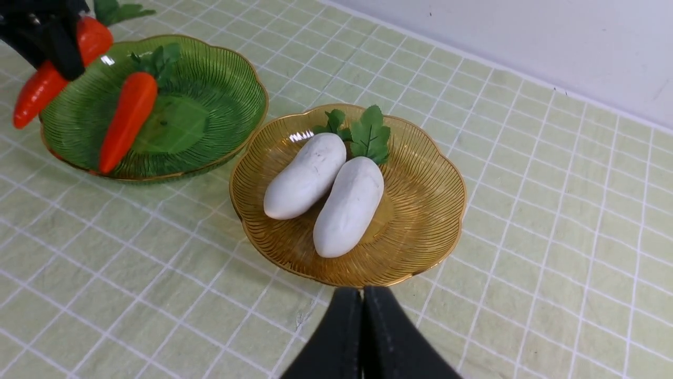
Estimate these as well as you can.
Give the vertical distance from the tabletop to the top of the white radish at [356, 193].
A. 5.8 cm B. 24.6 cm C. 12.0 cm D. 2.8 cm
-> A. 5.8 cm
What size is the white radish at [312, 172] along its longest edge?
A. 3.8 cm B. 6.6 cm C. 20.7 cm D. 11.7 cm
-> D. 11.7 cm
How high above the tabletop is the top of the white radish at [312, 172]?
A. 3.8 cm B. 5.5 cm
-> B. 5.5 cm
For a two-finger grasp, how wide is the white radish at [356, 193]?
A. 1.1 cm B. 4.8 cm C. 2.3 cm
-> B. 4.8 cm
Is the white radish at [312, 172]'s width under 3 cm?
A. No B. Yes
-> A. No
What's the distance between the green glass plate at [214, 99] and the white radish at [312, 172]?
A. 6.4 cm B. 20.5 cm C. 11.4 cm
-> B. 20.5 cm
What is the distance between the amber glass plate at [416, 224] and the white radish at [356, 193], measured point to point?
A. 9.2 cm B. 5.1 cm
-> A. 9.2 cm
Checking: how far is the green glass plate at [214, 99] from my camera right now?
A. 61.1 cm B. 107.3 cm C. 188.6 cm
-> A. 61.1 cm
